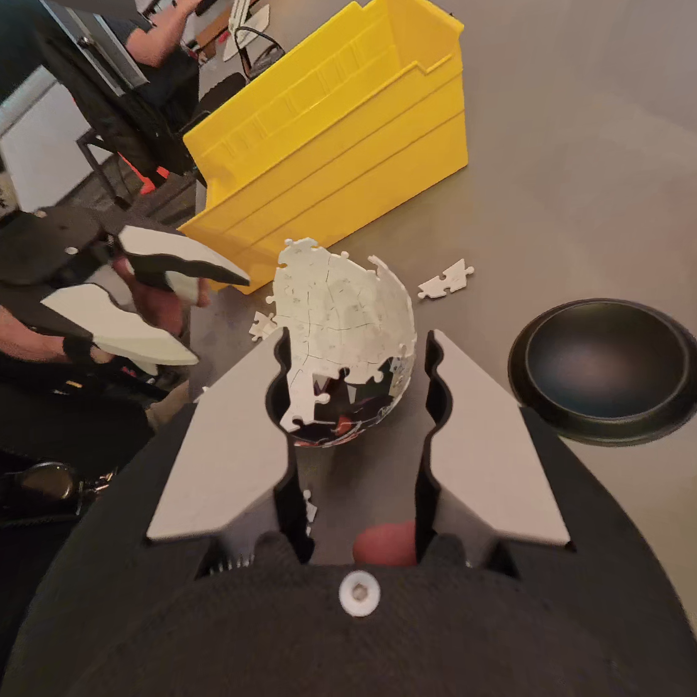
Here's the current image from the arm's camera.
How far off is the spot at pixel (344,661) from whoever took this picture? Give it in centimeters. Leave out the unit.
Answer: 4.1
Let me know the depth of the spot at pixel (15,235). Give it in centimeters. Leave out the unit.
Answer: 22.6
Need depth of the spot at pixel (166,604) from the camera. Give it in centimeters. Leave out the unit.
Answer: 4.7
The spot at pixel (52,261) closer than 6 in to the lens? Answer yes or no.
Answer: no
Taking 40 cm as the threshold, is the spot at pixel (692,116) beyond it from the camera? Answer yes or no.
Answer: no
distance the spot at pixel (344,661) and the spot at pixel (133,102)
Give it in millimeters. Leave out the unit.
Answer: 1896
